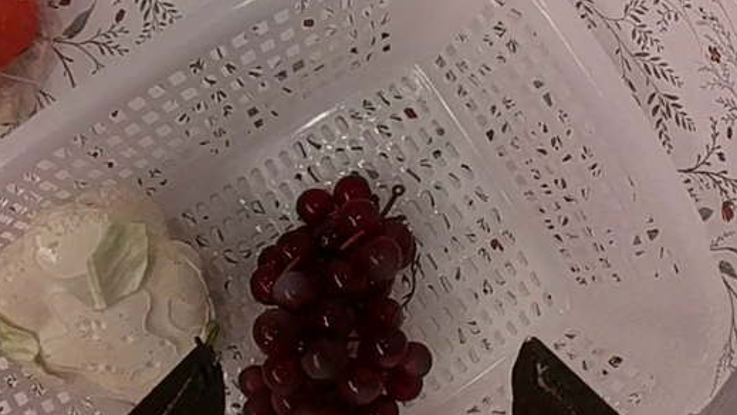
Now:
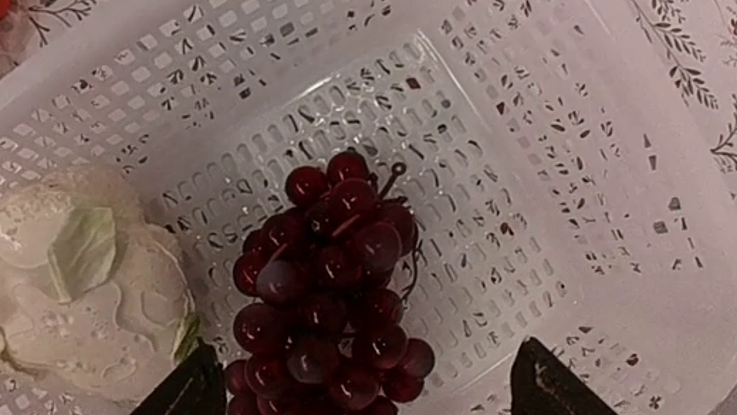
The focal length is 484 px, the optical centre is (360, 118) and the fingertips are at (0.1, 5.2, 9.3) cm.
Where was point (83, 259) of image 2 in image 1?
[117, 269]
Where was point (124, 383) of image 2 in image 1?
[148, 384]
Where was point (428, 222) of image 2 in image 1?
[424, 239]
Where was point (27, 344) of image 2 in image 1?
[60, 349]
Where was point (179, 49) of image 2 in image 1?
[203, 84]
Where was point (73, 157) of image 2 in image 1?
[103, 178]
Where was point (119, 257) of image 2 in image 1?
[150, 269]
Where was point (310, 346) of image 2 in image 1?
[321, 347]
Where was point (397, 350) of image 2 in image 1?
[399, 351]
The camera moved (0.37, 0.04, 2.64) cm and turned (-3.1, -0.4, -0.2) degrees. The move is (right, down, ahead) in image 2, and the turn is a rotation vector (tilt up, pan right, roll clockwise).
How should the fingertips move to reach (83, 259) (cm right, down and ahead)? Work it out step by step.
Match in image 1: (117, 269)
Lens distortion: too large to triangulate
Depth ≈ 15.5 cm
Right of the camera ≈ -10.3 cm
Down from the camera ≈ 5.2 cm
Offset = (right, down, depth) - fingertips = (-10.3, 5.2, 15.5) - (0.1, 5.2, 9.3) = (-10.4, 0.0, 6.2) cm
Between the fingers? no
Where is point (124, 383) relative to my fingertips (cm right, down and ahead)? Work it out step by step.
Match in image 1: (148, 384)
Lens distortion: too large to triangulate
Depth ≈ 17.6 cm
Right of the camera ≈ -10.5 cm
Down from the camera ≈ 11.8 cm
Offset = (right, down, depth) - fingertips = (-10.5, 11.8, 17.6) - (0.1, 5.2, 9.3) = (-10.6, 6.6, 8.3) cm
Between the fingers? no
